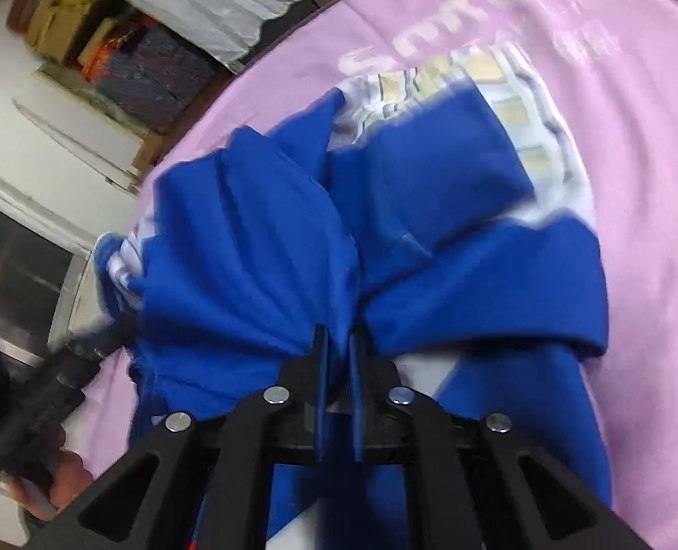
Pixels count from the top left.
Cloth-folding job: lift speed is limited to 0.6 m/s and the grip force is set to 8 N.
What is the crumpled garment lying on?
The garment is lying on a pink cloth with pale lettering.
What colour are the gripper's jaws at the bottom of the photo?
The gripper's jaws are black.
Quick one: depth of the spot at (89, 205)? (Unit: cm) Just the number.
104.7
Between the spot at (142, 67) and the spot at (260, 83), which is at greater depth?
spot at (142, 67)
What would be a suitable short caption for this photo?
A black gripper reaches toward a rumpled garment lying on a cloth-covered surface.
Which sits closer to the camera, the spot at (106, 158) or the crumpled blue jacket near (249, 240), in this frame?
crumpled blue jacket near (249, 240)
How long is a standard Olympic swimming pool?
A standard Olympic swimming pool is 50 metres long.
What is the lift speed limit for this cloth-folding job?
The lift speed limit is 0.6 m/s.
